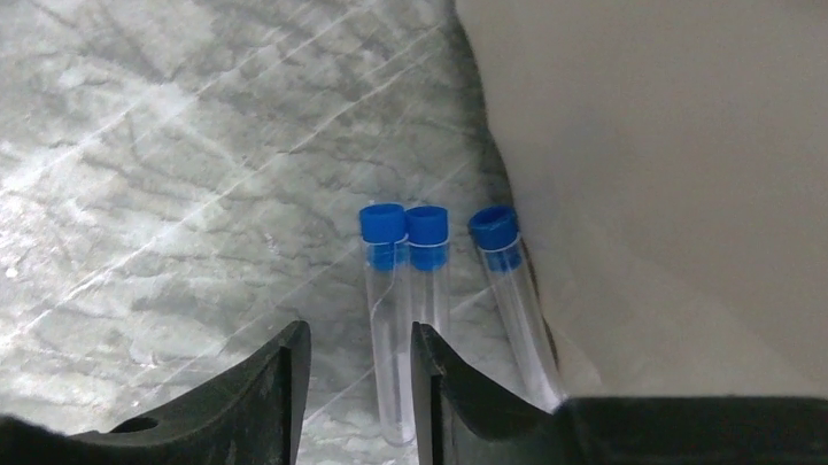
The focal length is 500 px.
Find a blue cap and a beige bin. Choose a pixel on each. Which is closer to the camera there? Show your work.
Blue cap: at (425, 216), depth ≈ 14.3 cm
Beige bin: at (672, 101), depth ≈ 7.0 cm
Depths: 7.0 < 14.3
Answer: beige bin
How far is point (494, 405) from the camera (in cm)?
8.2
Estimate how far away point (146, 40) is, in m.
0.114
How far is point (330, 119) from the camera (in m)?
0.133
